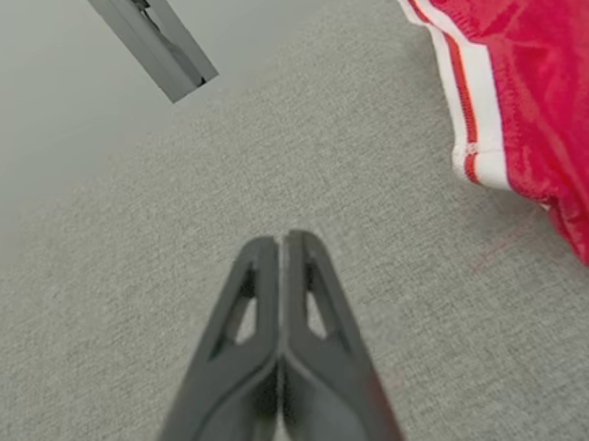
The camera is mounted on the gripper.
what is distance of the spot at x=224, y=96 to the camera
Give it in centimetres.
About 41.8 centimetres
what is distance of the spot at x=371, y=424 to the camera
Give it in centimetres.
About 7.0 centimetres
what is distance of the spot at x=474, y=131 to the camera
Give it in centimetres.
About 21.6 centimetres
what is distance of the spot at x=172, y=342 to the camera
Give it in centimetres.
About 26.9 centimetres
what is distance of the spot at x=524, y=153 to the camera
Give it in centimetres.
About 20.4 centimetres
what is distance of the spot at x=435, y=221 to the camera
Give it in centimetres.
About 24.3 centimetres
